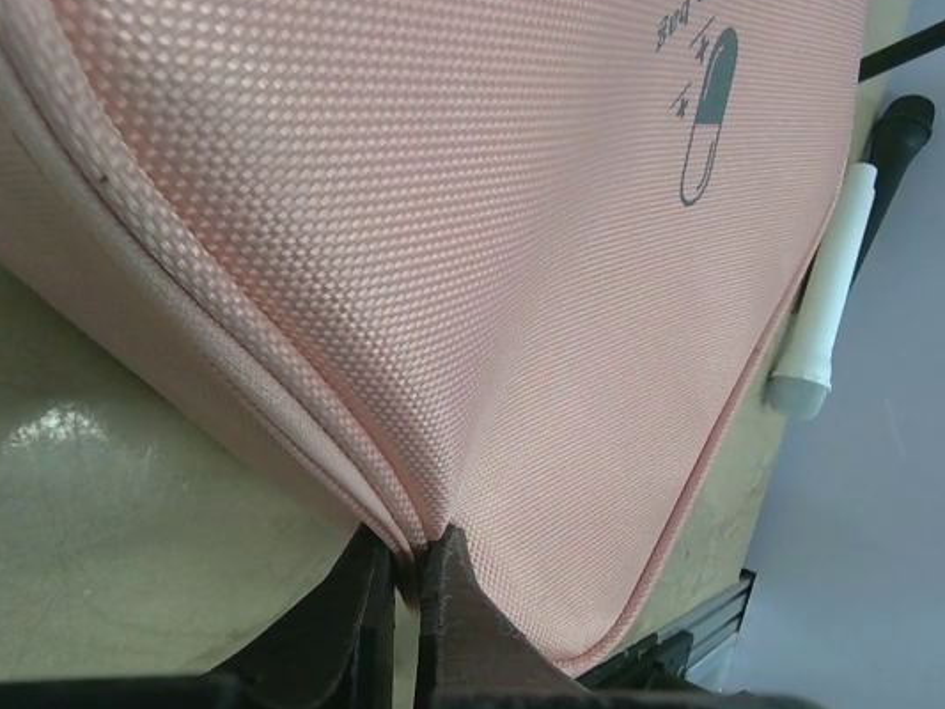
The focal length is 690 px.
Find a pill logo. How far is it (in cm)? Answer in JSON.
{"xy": [724, 59], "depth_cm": 17.0}
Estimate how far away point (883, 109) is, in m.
0.668
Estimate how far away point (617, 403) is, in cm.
17.9
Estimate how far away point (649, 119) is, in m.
0.153
